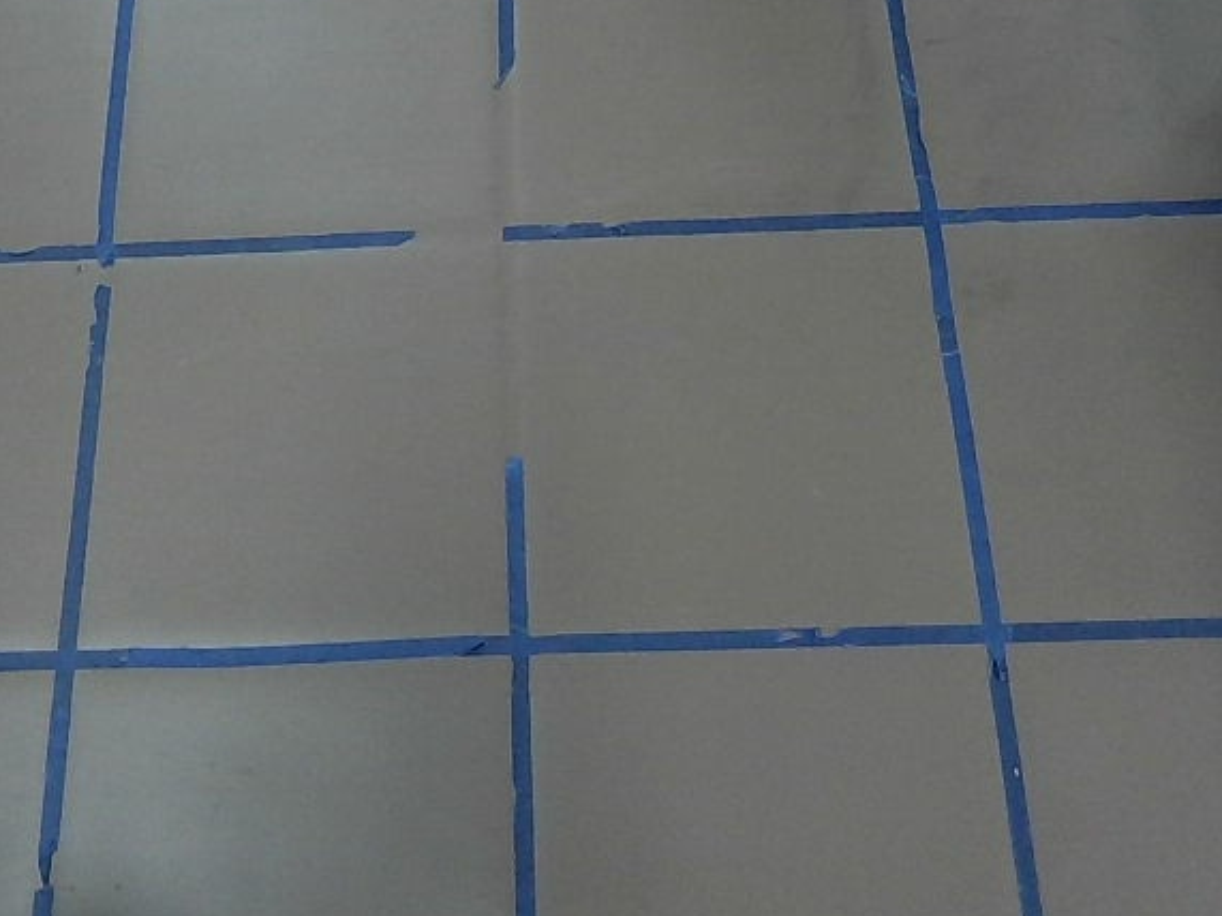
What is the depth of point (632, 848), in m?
0.740
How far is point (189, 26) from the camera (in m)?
0.954
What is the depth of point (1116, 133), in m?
0.891
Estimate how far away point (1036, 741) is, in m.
0.751
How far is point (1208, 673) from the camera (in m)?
0.761
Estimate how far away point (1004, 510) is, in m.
0.801
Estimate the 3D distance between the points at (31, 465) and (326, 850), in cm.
26.8
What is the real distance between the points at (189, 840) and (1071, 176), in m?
0.613
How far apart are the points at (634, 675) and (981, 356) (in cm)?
26.5
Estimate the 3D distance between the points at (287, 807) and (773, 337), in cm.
36.4
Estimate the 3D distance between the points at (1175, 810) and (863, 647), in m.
0.164
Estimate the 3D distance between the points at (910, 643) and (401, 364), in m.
0.312
